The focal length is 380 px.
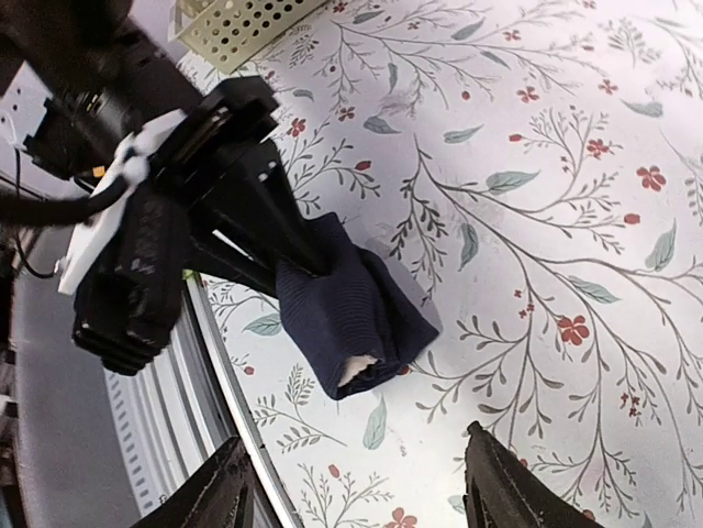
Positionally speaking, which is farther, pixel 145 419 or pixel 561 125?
pixel 145 419

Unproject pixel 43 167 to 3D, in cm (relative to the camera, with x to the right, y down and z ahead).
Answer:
(-35.1, -10.6, 31.4)

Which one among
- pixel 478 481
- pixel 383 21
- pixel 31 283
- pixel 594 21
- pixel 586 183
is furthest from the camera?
pixel 31 283

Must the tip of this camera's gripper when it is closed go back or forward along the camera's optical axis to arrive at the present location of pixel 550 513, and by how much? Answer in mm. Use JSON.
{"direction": "back", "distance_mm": 41}

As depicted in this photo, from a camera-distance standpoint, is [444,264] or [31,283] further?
[31,283]

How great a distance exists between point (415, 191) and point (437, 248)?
0.130ft

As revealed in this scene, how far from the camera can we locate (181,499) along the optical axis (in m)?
0.06

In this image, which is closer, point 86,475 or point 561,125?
point 561,125

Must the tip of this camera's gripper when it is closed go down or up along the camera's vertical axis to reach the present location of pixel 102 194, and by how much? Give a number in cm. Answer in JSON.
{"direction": "up", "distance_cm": 7.0}

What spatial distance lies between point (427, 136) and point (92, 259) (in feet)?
0.67

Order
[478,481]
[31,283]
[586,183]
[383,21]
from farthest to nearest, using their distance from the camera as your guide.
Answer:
[31,283] > [383,21] > [586,183] > [478,481]

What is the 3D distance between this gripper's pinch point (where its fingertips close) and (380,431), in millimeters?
99

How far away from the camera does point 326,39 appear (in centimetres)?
31.7

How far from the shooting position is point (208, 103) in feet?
0.41

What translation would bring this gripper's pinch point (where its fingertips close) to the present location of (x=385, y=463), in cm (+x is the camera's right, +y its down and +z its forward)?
(1.5, 5.4, 8.3)

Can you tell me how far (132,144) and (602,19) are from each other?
0.30 m

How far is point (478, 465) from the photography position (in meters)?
0.09

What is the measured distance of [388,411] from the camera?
0.18m

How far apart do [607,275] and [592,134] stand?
0.276ft

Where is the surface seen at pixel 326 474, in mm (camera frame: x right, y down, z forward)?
(-15, 120, 188)

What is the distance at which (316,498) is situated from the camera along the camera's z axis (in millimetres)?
185

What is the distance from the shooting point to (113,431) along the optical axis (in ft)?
0.93

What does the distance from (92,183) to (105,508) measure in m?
0.38

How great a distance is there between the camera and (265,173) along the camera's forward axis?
175 mm

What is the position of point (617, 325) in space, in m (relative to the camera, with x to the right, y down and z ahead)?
(0.126, 0.030, 0.146)

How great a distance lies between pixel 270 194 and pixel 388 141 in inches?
3.99

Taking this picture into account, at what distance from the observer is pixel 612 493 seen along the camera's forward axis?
0.397 ft
